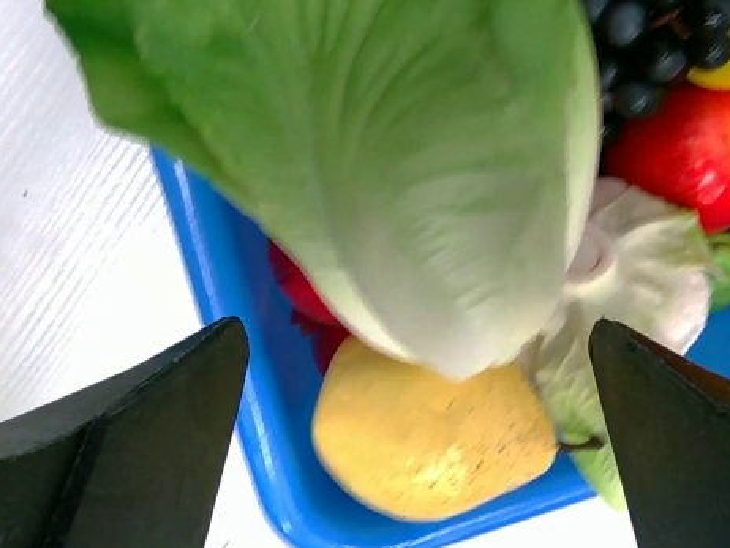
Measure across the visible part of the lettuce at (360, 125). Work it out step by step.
Physical size: about 13.1 cm
Opposite edges: (105, 125), (599, 125)
Apparent size = 599 - 105 = 494 px
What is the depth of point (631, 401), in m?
0.124
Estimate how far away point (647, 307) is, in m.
0.247
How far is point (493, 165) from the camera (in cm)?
13.7
